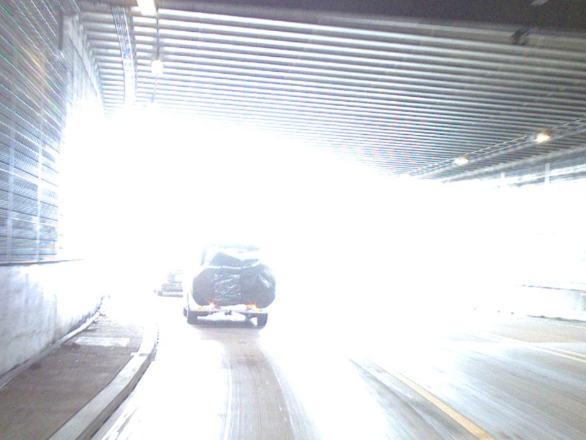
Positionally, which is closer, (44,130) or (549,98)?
(44,130)

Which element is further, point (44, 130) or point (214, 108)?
point (214, 108)

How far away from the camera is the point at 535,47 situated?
1790cm

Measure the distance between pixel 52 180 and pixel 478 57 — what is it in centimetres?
865

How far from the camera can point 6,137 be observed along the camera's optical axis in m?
11.7

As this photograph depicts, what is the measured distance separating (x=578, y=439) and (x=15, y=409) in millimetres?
5122

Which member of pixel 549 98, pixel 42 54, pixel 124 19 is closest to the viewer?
pixel 42 54

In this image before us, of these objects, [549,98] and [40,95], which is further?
[549,98]

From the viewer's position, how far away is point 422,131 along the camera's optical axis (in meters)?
30.3

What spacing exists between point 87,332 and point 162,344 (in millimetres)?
1758

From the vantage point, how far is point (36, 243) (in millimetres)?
13789

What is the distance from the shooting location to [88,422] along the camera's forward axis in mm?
8955

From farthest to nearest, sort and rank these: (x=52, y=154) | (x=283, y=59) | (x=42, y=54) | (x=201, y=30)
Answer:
1. (x=283, y=59)
2. (x=201, y=30)
3. (x=52, y=154)
4. (x=42, y=54)

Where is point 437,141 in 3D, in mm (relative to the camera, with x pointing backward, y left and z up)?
(-32389, -4664, 2399)

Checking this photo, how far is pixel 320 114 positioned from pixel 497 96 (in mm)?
5717

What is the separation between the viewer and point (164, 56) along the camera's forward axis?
2054cm

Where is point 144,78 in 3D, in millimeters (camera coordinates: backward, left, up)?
(-23696, 3403, 3107)

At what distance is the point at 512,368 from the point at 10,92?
7.49m

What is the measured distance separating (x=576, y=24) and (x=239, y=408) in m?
8.56

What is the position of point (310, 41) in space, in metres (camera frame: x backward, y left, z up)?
(-18.79, -0.33, 3.15)

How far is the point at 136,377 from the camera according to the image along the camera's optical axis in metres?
12.3

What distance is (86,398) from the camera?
10.4 meters

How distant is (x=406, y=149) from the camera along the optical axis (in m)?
35.0
